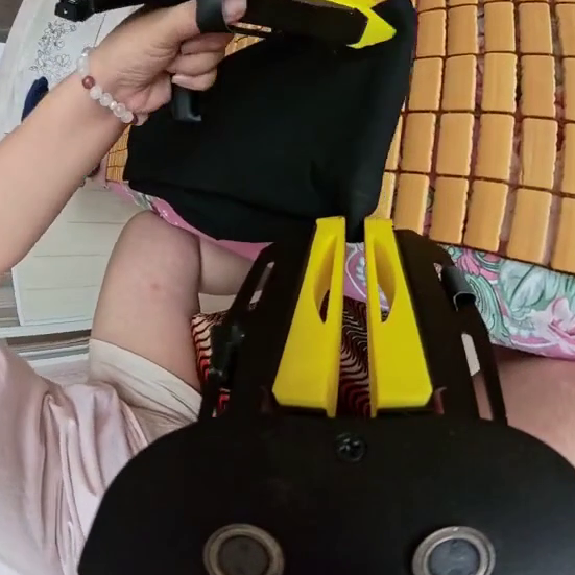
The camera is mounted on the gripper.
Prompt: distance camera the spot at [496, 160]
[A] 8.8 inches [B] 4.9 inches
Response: B

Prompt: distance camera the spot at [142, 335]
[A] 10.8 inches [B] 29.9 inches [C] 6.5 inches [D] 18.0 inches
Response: D

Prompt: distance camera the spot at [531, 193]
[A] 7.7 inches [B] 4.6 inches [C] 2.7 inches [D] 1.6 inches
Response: B

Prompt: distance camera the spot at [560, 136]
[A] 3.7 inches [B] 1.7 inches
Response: A

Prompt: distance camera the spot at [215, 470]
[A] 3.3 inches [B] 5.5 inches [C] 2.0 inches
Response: C

